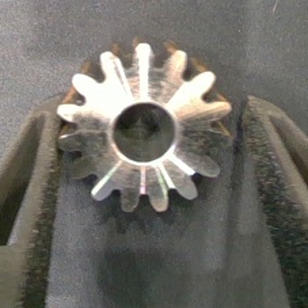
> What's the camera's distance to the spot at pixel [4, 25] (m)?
About 0.117 m
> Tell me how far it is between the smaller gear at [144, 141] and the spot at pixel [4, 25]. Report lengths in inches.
About 2.0 in
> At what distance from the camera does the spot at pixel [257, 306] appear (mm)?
About 154 mm
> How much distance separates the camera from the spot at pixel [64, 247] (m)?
About 0.142 m
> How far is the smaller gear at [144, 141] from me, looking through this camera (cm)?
About 11.0 cm
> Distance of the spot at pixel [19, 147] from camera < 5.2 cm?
No
